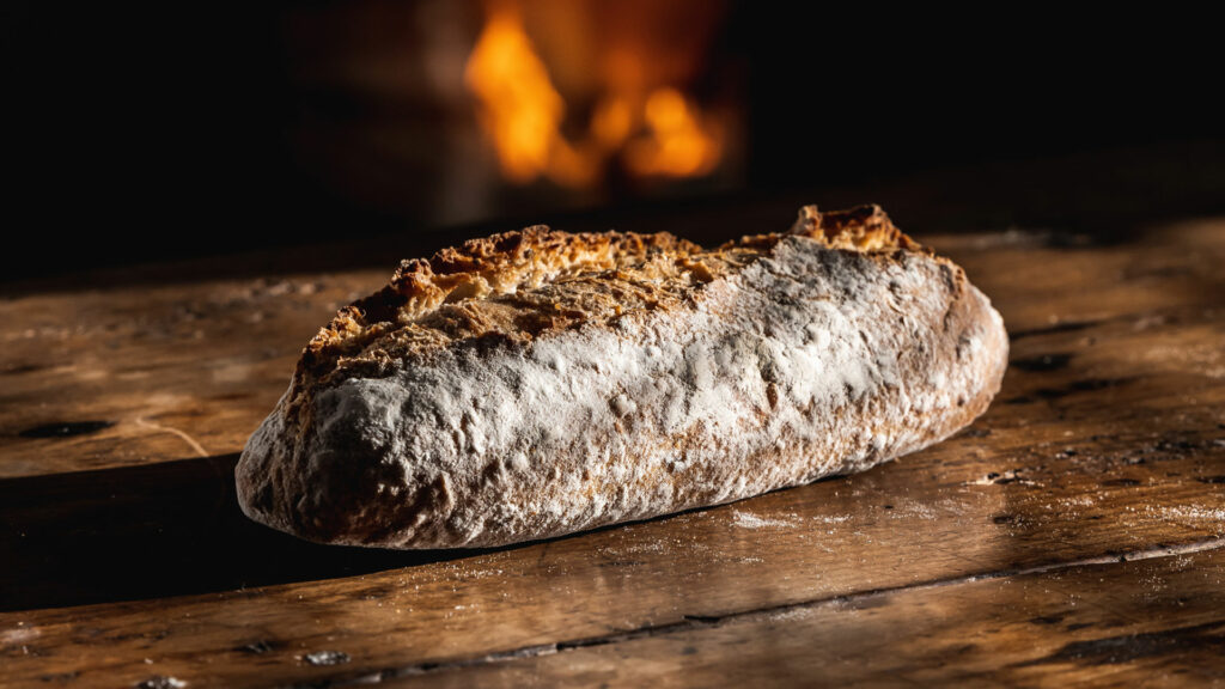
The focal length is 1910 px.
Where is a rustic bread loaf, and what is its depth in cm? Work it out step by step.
Location: (617, 384)
Edge pixels: (244, 451), (998, 316)
Size in pixels = sqrt((998 - 244)**2 + (451 - 316)**2) = 766 px
True size ~ 27.0 cm
Depth = focal length * true size / size in pixels = 1910 * 27.0 / 766 = 67.3 cm
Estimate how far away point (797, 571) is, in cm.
63.1
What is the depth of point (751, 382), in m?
0.68
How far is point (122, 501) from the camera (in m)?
0.69
